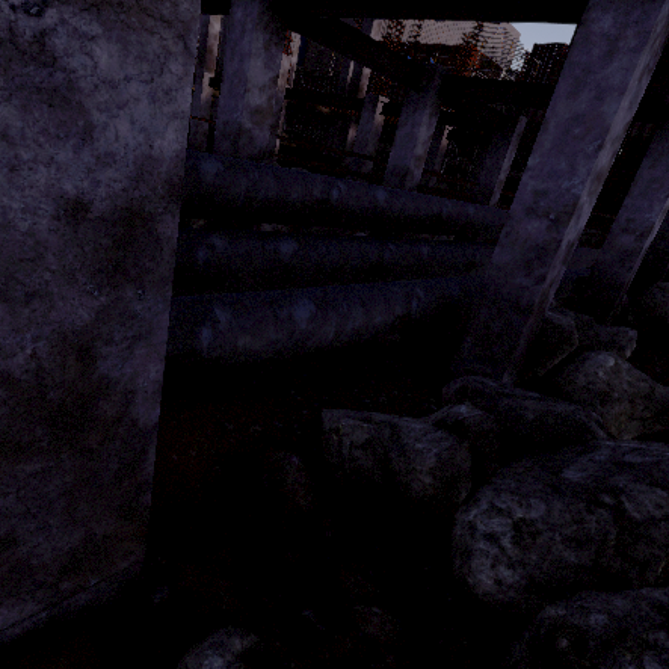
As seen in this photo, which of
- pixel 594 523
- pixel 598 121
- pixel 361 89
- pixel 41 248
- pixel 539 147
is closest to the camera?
pixel 41 248

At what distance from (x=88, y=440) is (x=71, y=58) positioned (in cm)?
115

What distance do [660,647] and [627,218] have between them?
8.85 metres

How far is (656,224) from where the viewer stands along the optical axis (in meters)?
8.85

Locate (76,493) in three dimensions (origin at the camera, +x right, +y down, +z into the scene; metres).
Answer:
(-0.95, 0.58, 1.66)

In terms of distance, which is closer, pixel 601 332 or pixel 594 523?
pixel 594 523

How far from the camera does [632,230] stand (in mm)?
8982

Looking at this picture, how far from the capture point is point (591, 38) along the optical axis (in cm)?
472

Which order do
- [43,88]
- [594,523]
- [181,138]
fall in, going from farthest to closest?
[594,523] → [181,138] → [43,88]

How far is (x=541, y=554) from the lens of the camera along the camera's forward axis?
7.42 feet

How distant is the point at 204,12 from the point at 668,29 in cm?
679

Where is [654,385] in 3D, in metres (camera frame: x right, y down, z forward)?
(3.51, 0.60, 5.54)

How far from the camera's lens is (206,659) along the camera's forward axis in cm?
157

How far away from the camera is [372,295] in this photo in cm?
561

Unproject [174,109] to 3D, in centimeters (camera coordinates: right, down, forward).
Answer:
(-48, -65, 145)

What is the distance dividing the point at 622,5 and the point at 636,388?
361 cm

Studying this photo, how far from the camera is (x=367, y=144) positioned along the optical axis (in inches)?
705

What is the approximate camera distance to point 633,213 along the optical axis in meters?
8.94

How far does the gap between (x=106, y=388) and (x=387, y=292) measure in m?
4.54

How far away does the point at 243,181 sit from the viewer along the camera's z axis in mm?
5461

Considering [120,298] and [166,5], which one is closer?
[166,5]

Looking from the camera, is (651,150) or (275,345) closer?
(275,345)

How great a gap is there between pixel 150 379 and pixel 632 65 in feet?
16.2
